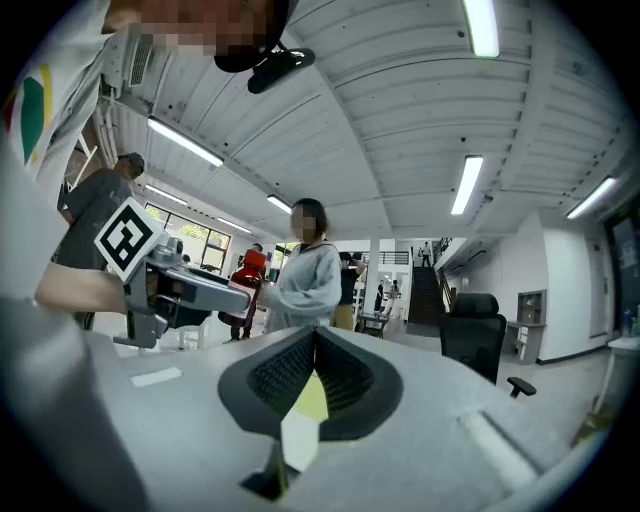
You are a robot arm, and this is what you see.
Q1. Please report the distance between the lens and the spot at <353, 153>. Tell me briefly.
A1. Approximately 1.76 meters.

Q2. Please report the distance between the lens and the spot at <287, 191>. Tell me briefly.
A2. Approximately 2.88 meters.

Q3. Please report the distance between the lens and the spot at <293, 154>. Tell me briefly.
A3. Approximately 1.94 meters.

